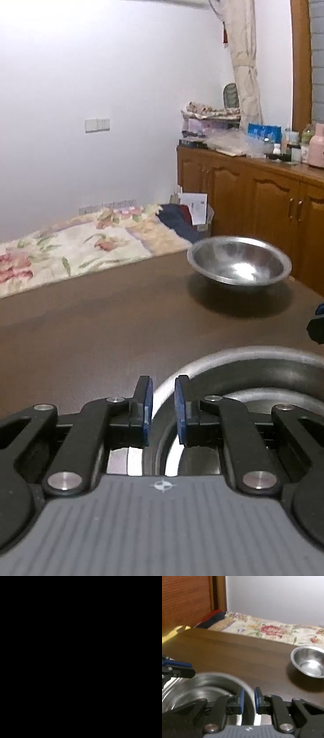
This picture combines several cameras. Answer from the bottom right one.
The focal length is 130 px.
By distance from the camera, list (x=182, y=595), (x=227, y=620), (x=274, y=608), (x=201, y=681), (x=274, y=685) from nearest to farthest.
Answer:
(x=201, y=681), (x=274, y=685), (x=182, y=595), (x=227, y=620), (x=274, y=608)

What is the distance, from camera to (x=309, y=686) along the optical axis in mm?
269

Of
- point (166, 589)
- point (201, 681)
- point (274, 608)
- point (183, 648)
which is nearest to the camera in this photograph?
point (201, 681)

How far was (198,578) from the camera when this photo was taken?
106.5 cm

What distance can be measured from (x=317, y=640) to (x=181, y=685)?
114.7cm

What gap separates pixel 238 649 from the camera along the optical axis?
1.368 ft

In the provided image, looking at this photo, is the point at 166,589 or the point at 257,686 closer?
the point at 257,686

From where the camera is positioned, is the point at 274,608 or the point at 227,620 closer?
the point at 227,620

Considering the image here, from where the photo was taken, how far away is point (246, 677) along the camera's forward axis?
0.31m

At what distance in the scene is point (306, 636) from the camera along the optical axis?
1092 millimetres

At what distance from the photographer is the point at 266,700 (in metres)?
0.10

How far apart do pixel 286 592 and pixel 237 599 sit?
37.02 inches

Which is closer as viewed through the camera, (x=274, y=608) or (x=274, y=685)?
(x=274, y=685)

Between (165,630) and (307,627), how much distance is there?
1.40 m

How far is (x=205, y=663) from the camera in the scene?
1.199ft

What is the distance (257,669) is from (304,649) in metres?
0.14

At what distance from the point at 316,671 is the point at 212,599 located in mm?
1373

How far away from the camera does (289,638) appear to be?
1064mm

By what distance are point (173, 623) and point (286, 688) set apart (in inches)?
42.93

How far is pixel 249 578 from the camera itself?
6.438 feet

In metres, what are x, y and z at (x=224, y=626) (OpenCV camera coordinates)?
(-0.185, -0.308, 1.265)

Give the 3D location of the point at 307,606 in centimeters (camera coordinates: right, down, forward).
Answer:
(102.1, -81.8, 176.0)

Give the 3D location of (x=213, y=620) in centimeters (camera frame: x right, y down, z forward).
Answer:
(-31.9, -39.6, 133.7)
